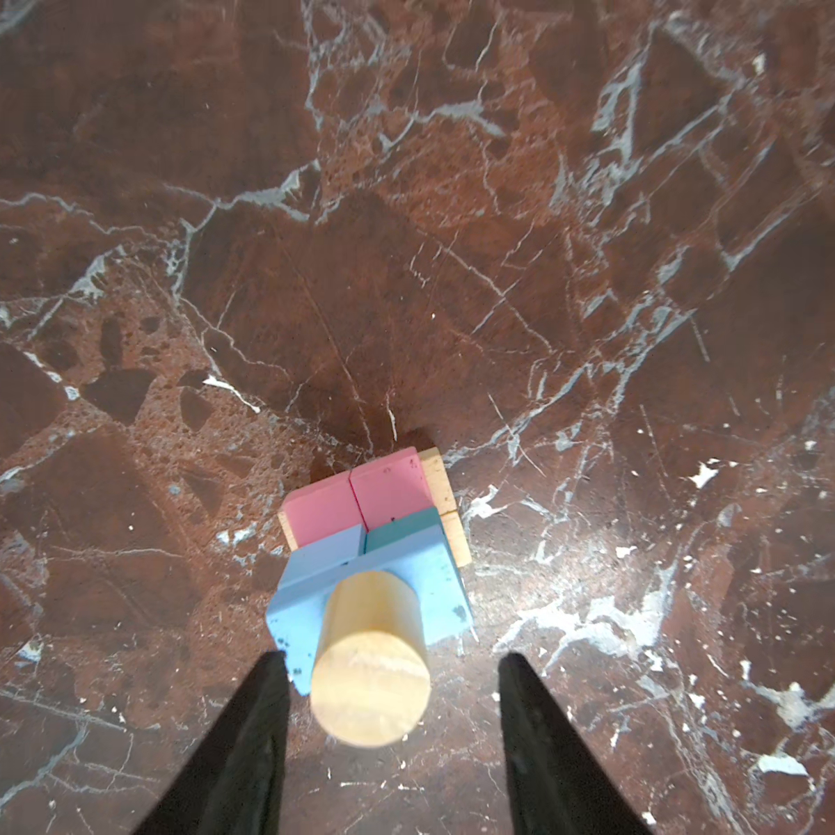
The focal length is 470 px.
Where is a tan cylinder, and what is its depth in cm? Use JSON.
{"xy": [371, 671], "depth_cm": 11.4}
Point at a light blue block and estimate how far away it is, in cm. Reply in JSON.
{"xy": [413, 554], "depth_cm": 14.5}
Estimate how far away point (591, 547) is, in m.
0.225
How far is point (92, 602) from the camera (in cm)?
22.1
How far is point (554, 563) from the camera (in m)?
0.226
